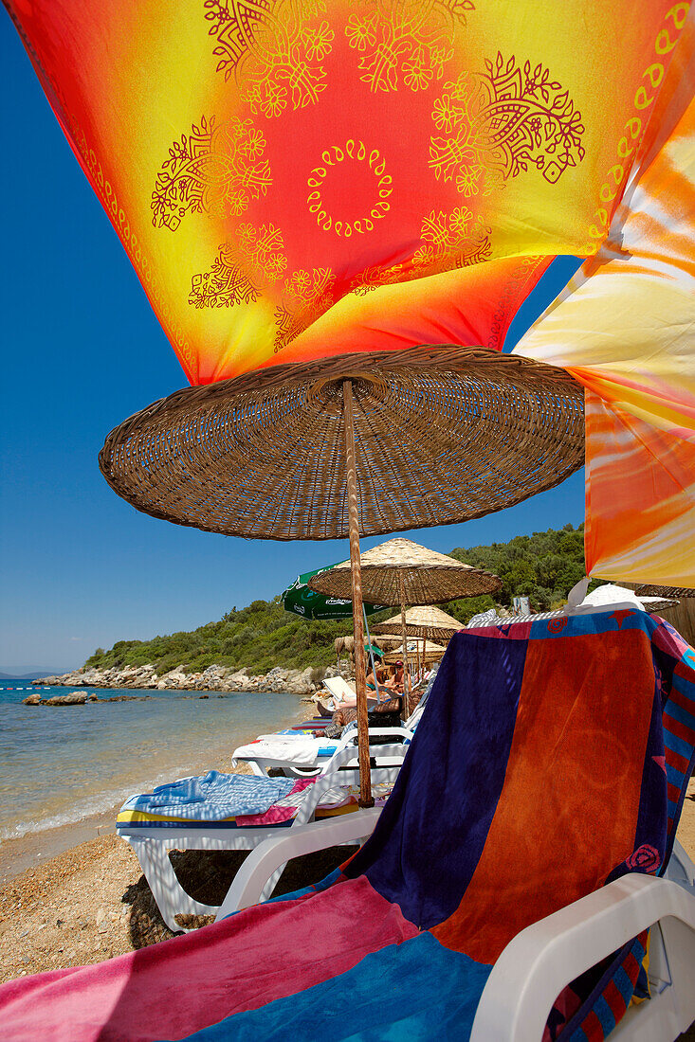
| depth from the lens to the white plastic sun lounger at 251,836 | 2.7 meters |
